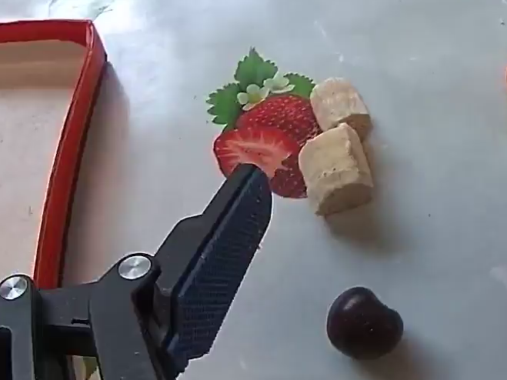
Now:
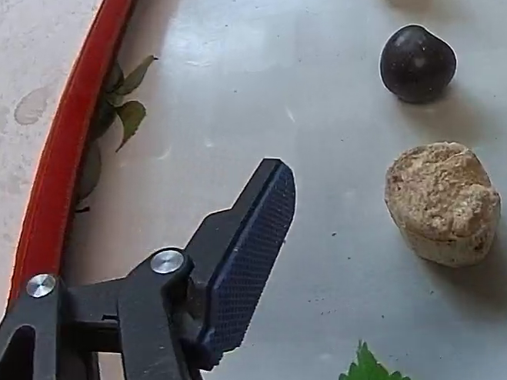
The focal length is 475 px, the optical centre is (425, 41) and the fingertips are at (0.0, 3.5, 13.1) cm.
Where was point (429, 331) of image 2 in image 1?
out of view
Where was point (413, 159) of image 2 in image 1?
out of view
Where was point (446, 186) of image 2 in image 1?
out of view
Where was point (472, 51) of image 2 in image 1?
[418, 289]
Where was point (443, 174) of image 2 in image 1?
out of view
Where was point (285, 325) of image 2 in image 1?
out of view
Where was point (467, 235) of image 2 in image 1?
out of view
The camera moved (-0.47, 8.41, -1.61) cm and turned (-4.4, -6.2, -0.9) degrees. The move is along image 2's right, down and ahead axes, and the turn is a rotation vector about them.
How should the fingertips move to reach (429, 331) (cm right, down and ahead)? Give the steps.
Same point in image 1: out of view, so can't triangulate
Depth ≈ 12.6 cm
Right of the camera ≈ 0.1 cm
Down from the camera ≈ 8.9 cm
From the fingertips = (right, down, depth) − fingertips = (0.1, 8.9, 12.6) − (0.0, 3.5, 13.1) = (0.1, 5.4, -0.5) cm
If I closed now, would that point be between the fingertips? no
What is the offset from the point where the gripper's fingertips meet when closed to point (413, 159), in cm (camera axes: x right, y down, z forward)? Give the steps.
Same point in image 1: out of view, so can't triangulate
Depth ≈ 13.9 cm
Right of the camera = (x − centre x) × depth / focal length = (413 − 425) × 13.9 / 475 = -0.4 cm
Down from the camera = (y − centre y) × depth / focal length = (159 − 41) × 13.9 / 475 = 3.5 cm
From the fingertips = (right, down, depth) − fingertips = (-0.4, 3.5, 13.9) − (0.0, 3.5, 13.1) = (-0.4, 0.0, 0.8) cm
If I closed now, would that point be between the fingertips? maybe
